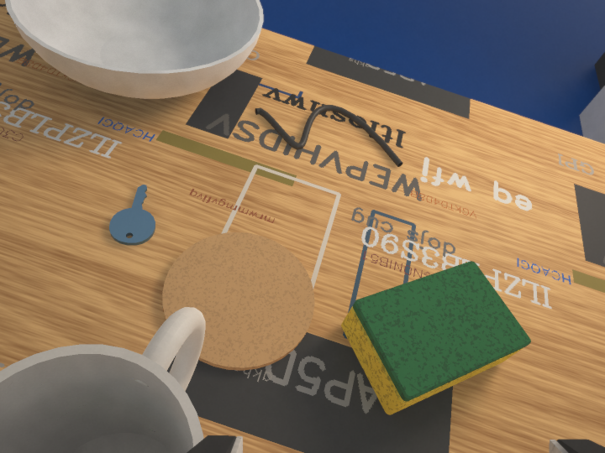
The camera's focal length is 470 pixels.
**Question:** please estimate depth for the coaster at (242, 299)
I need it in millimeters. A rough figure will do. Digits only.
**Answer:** 266

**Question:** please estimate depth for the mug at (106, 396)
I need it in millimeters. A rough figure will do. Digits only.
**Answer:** 171

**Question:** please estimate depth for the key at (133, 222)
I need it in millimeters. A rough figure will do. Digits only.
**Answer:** 283

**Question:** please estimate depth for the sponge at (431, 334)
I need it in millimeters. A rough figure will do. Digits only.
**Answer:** 246

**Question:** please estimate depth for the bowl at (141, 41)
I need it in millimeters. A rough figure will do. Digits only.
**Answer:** 386

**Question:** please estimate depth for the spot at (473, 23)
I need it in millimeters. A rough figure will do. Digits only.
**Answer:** 2125

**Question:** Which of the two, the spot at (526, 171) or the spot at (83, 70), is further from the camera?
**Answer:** spot at (526, 171)

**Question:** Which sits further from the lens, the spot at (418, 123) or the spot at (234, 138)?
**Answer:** spot at (418, 123)

